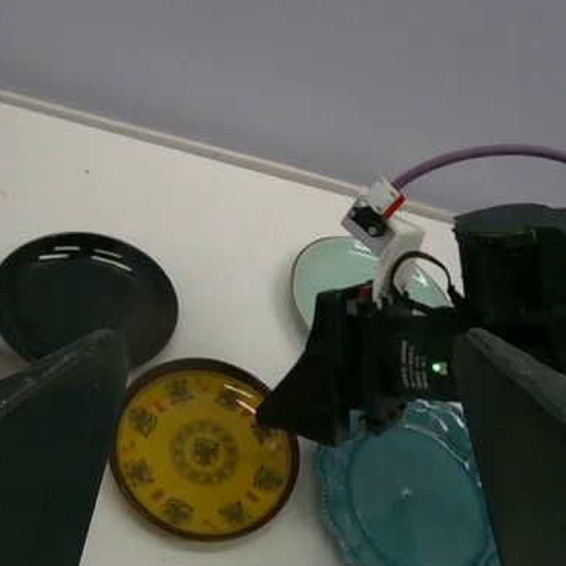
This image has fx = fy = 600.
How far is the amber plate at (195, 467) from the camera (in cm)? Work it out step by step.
Actual size ≈ 14.3 cm
Opposite edges: (186, 537), (229, 365)
Size in pixels = √((229 - 186)² + (537 - 365)²) = 177 px
Depth = focal length × actual size / size in pixels = 600 × 14.3 / 177 = 48.5 cm
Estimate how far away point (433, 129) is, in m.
0.759
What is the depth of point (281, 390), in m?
0.410
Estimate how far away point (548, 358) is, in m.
0.302
